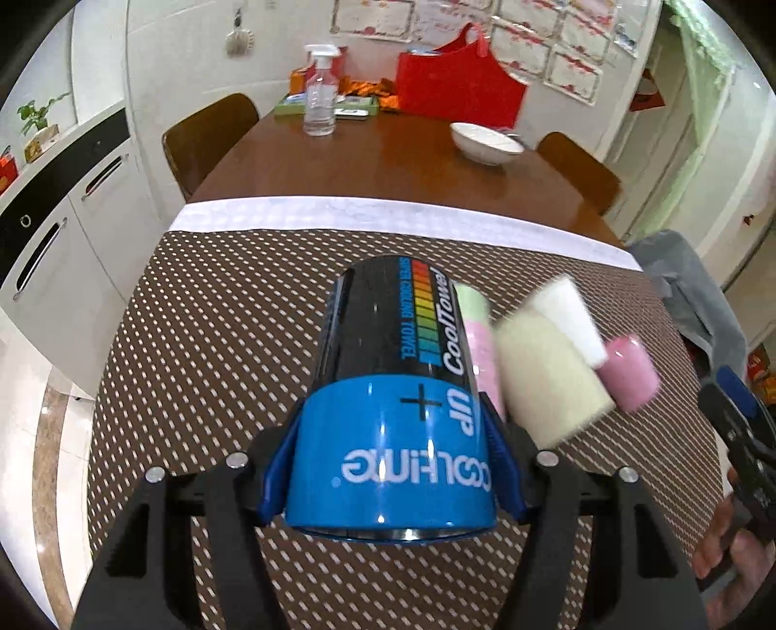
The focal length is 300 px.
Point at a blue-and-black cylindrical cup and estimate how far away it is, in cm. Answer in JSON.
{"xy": [392, 456], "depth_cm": 6.5}
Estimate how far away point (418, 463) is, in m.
0.06
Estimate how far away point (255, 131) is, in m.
0.54
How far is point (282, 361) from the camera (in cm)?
23.2
